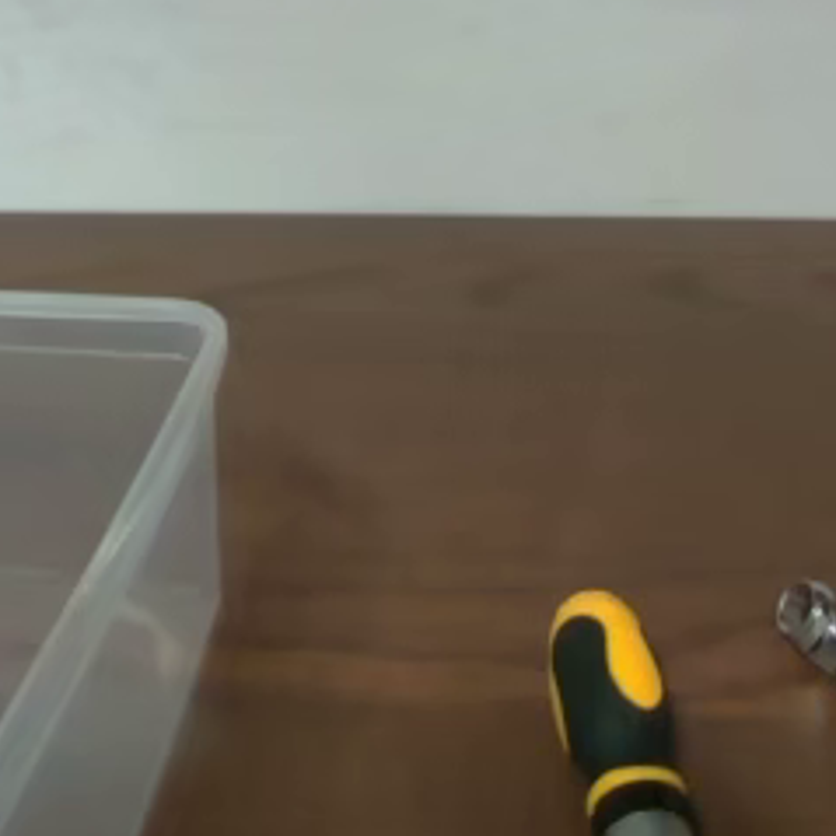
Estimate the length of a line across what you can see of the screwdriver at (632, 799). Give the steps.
Actual size ≈ 2.4 cm
Edge pixels: (584, 809), (684, 790)
Size in the image = √((684 - 584)² + (809 - 790)²) = 102 px
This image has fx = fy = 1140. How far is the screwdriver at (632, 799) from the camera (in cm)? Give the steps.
Distance from the camera = focal length · actual size / size in the image = 1140 · 2.4 / 102 = 26.8 cm
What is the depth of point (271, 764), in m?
0.30
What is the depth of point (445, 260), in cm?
56.5
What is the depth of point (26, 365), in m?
0.29
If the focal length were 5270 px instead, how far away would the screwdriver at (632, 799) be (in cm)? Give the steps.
Distance from the camera = focal length · actual size / size in the image = 5270 · 2.4 / 102 = 124.0 cm
